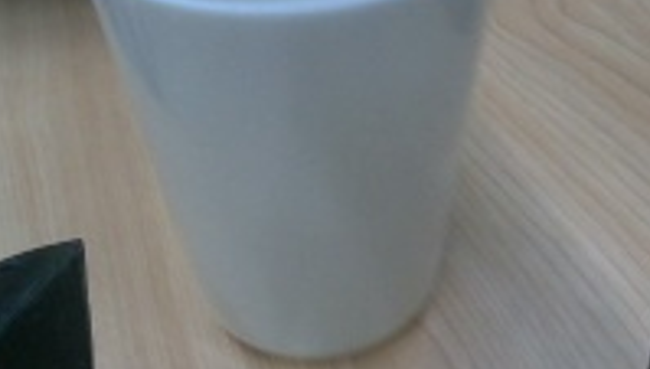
Depth difference? the spot at (279, 275) vs. the spot at (357, 109). Roughly is fine. Reply in plain English.
Looks like 33 mm.
Identify whichever of the cup at (305, 106) and the spot at (599, 364) lies farther from the camera. Reply in plain English.
The spot at (599, 364) is more distant.
Estimate the real-world distance between the spot at (599, 364) and the cup at (305, 106). Roughly is fine. Reply in plain English.
Best guess: 106 mm.
I need to know if the spot at (481, 275) is closer than 300 mm to the camera. Yes or no?
Yes
